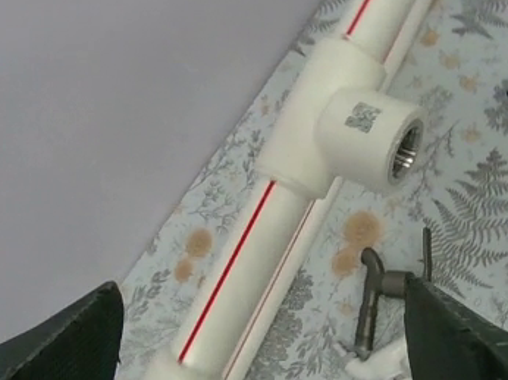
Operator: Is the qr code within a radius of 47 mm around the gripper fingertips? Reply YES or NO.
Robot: NO
